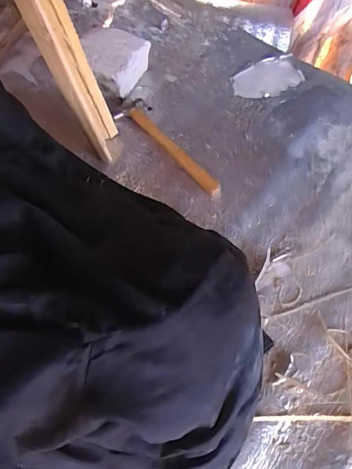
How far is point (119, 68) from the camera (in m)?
0.750
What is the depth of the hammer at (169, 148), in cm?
75.8
